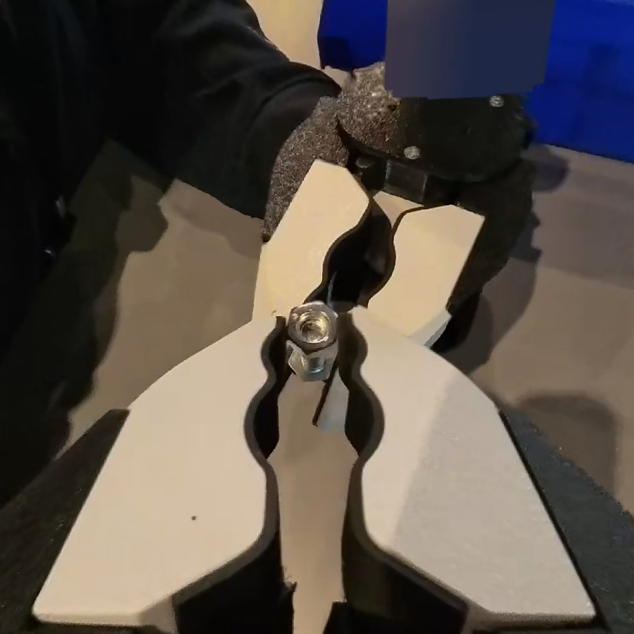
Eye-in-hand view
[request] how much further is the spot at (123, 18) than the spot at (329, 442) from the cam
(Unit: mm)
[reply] 54
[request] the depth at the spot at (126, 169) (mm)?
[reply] 365
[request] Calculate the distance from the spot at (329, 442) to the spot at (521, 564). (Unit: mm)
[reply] 209
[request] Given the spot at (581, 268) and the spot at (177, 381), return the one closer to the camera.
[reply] spot at (177, 381)
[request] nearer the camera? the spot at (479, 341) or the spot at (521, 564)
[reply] spot at (521, 564)
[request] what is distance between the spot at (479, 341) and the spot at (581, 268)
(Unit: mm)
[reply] 73
